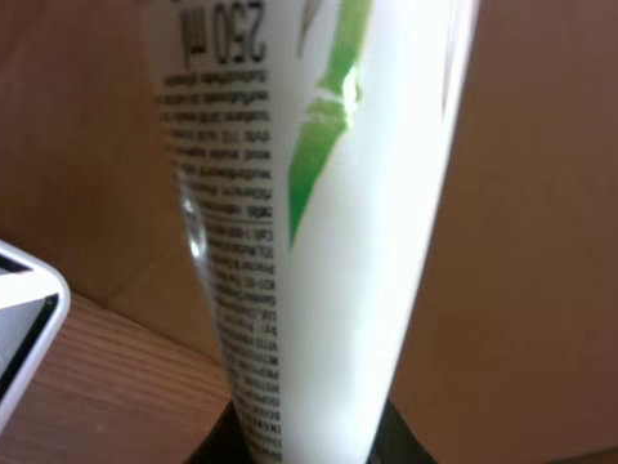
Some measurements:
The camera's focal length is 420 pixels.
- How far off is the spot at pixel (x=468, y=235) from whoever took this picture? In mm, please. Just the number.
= 328
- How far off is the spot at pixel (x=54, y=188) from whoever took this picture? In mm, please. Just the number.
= 292
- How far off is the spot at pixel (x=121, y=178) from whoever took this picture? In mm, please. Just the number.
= 288
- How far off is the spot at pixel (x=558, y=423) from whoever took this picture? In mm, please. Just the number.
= 536
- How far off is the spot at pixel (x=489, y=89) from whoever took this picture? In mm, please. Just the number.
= 246
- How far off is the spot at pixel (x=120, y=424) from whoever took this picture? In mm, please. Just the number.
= 310
